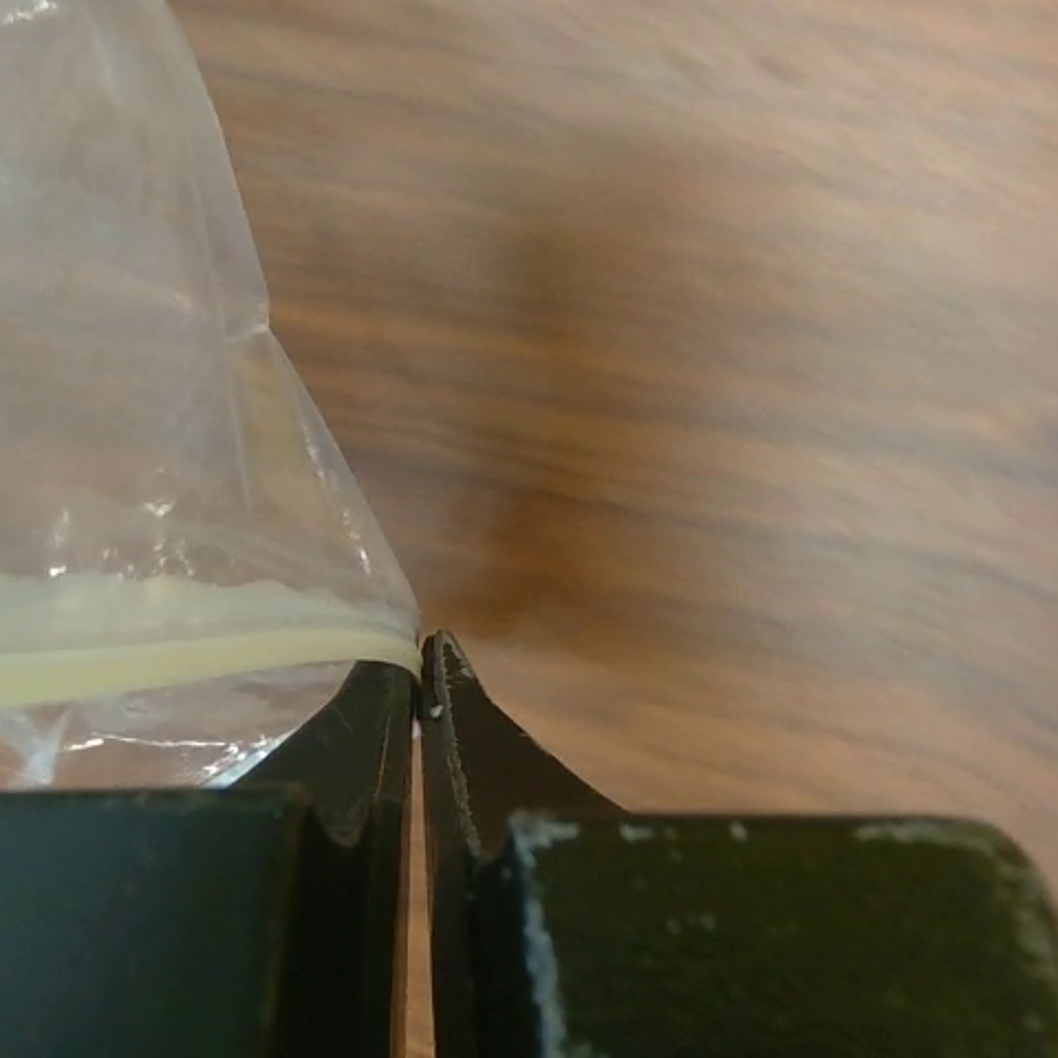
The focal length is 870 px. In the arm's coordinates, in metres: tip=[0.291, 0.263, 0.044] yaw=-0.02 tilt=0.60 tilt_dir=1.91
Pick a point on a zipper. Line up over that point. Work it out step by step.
Zipper: pixel (36, 640)
Where the gripper would land: (456, 580)
Gap right in the picture ≈ -0.092 m
Gap up in the picture ≈ -0.017 m
Picture right, in the arm's axes = (cos(yaw), sin(yaw)) = (cos(-0.02), sin(-0.02)) = (1.000, -0.020)
Picture up, in the arm's axes = (-sin(yaw), cos(yaw)) = (0.020, 1.000)
Move = gap right × picture right + gap up × picture up = -0.092 × (1.000, -0.020) + (-0.017) × (0.020, 1.000) = (-0.092, -0.015) m
Goal = tip + move = (0.291, 0.263) + (-0.092, -0.015) = (0.199, 0.248) m
Length of the move = √((-0.092)² + (-0.015)²) = 0.093 m
Already lined up (within 0.02 m)? 0.093 ≥ 0.02, so no
